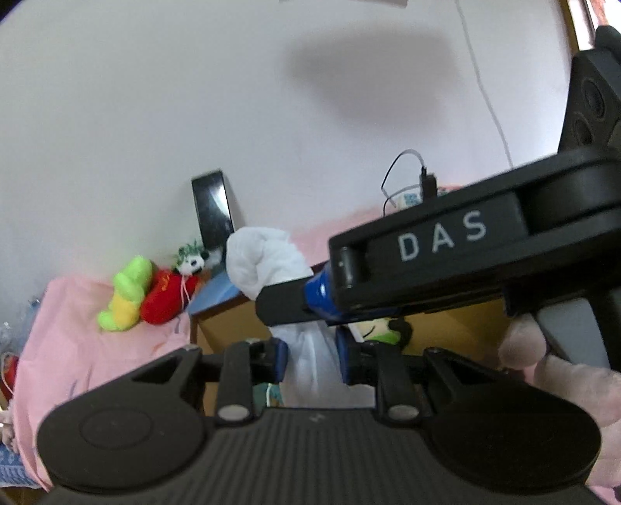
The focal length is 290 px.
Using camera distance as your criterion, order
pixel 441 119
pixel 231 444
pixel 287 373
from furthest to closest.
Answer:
pixel 441 119 > pixel 287 373 > pixel 231 444

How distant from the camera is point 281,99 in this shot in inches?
21.06

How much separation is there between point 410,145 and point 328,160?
0.224 m

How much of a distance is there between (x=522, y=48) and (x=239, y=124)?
0.993 meters

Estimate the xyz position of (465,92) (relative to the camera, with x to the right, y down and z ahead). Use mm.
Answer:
(408, -467, 642)

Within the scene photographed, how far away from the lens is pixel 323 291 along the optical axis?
97mm

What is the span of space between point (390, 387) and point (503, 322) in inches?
10.63

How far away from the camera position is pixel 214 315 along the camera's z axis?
30.0cm

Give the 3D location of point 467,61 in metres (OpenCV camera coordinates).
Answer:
(0.418, -0.558, 0.599)

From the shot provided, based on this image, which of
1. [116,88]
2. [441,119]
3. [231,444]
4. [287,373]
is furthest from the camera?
[441,119]

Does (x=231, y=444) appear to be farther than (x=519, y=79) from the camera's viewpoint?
No

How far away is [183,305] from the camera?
19.36 inches

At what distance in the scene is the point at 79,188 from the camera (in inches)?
18.05

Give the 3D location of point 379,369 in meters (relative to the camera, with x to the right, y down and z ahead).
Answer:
(0.018, 0.035, 0.085)

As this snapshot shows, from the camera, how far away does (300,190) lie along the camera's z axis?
63.7cm

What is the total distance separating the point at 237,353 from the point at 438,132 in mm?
767

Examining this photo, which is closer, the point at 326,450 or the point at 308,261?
the point at 326,450

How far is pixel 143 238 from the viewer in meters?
0.560

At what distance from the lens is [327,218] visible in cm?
68.5

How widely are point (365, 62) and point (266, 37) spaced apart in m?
0.229

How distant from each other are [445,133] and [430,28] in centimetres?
30.0

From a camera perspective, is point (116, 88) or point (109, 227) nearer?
point (116, 88)

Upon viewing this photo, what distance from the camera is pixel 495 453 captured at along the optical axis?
0.132ft
